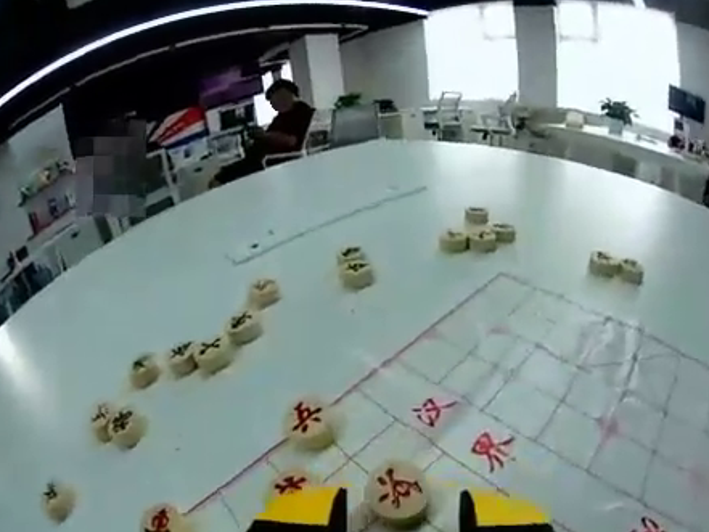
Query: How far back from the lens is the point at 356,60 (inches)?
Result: 222.2 inches
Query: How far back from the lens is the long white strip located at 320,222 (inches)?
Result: 16.4 inches
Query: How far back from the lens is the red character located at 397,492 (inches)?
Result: 4.2 inches
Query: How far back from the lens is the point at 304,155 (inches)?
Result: 88.9 inches
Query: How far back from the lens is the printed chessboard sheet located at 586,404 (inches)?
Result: 5.2 inches
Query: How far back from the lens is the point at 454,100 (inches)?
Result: 159.0 inches
